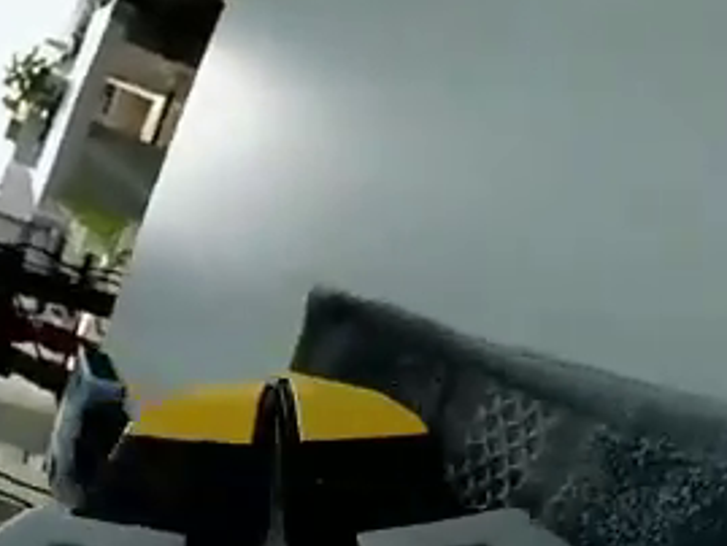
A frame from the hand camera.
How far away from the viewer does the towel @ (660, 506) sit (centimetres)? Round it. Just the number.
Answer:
9
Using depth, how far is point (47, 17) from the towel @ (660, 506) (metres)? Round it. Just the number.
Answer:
4.31
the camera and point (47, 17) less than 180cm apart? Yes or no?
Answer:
No.
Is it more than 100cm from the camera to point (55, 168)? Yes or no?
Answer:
Yes.
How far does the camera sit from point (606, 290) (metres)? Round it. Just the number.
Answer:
0.12
